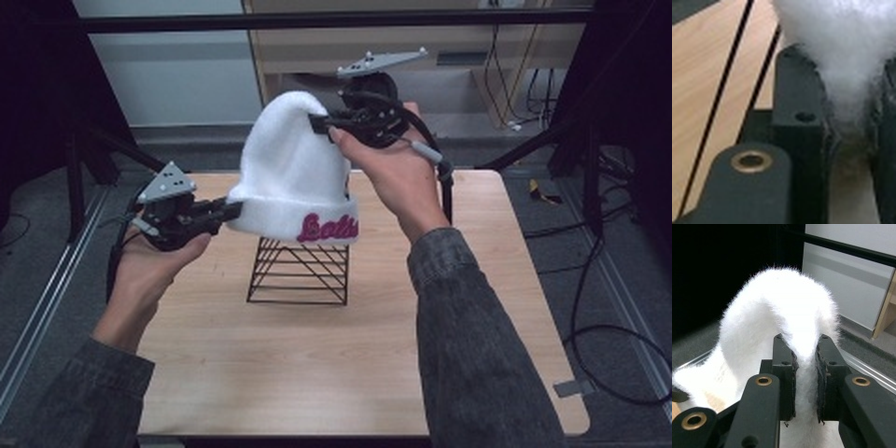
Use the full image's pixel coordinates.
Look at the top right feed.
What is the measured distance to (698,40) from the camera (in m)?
0.497

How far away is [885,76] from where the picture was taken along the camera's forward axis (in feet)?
0.305

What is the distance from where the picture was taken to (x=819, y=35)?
0.093 metres

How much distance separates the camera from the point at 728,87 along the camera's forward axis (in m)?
0.454

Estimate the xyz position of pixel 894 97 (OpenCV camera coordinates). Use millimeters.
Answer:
(19, -3, 86)

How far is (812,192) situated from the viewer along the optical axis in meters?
0.081

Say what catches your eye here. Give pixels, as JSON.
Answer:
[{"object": "wire stand", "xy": [718, 90]}]

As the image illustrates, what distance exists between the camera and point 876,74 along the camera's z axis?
97 mm

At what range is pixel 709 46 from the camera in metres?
0.489

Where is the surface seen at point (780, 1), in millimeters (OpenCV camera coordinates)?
(-1, -21, 93)

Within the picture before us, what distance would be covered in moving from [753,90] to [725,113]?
1.30 inches

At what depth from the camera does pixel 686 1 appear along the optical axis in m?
1.463

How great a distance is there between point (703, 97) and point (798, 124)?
0.380 metres
